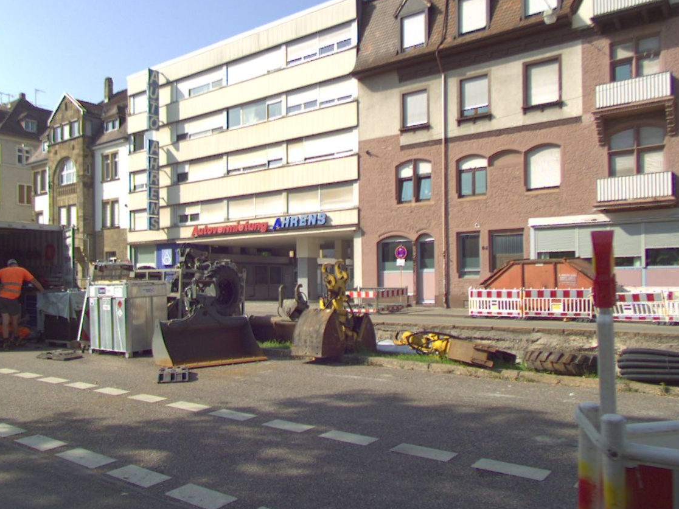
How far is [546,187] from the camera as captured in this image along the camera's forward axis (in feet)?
89.7

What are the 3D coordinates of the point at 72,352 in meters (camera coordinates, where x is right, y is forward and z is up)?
(-5.11, 11.04, -1.82)

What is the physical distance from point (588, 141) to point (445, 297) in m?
8.67

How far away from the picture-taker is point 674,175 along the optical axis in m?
24.7

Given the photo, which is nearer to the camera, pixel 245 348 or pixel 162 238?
pixel 245 348

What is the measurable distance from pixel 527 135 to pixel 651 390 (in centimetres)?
2197

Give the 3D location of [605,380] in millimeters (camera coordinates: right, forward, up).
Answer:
(3029, 7457, -1428)

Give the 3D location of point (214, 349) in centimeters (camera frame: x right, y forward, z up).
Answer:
(-214, 1012, -158)

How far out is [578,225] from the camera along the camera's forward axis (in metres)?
26.4

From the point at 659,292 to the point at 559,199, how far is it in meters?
5.80

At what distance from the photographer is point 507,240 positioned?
2823 cm

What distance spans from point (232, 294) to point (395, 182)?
2038 cm

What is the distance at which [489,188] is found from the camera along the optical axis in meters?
28.5

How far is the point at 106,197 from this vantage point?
4457 cm

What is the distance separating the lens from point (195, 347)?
9.94 meters

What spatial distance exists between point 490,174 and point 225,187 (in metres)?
16.4

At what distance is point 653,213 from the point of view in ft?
82.1

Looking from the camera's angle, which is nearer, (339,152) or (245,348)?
(245,348)

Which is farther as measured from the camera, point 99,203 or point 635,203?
point 99,203

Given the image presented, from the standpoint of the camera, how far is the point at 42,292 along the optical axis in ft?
44.0

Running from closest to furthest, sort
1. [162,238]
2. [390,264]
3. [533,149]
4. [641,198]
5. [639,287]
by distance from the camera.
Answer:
[639,287], [641,198], [533,149], [390,264], [162,238]

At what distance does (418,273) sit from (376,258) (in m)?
2.33

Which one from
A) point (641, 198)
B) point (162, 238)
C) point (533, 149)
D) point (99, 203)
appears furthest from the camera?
point (99, 203)
